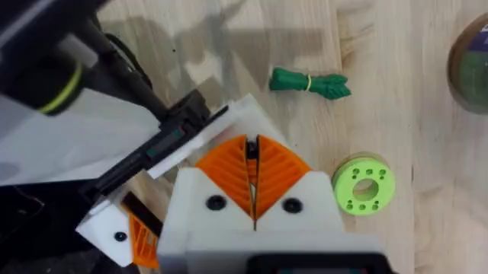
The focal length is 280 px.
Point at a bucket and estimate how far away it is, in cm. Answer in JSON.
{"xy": [472, 68], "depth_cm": 32.6}
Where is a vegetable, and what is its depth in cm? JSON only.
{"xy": [310, 82], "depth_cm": 34.4}
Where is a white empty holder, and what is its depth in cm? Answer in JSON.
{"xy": [228, 121], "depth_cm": 18.4}
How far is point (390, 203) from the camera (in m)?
0.43
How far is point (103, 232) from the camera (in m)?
0.22
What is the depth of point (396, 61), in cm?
36.7
